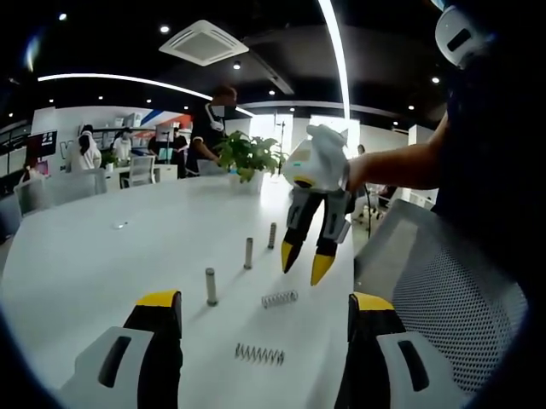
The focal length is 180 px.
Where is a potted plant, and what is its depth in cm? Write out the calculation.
Position in the image: (247, 157)
Edge pixels: (219, 156), (274, 169)
Apparent size = √((274 - 219)² + (169 - 156)²) = 57 px
Real size ≈ 29.9 cm
Distance from the camera = focal length · real size / apparent size = 180 · 29.9 / 57 = 94.4 cm
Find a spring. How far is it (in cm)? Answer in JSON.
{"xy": [247, 353], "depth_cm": 15.3}
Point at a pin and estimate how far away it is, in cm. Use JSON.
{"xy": [209, 273], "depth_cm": 20.1}
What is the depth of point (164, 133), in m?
3.145
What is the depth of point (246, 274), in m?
0.299
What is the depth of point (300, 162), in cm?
19.4
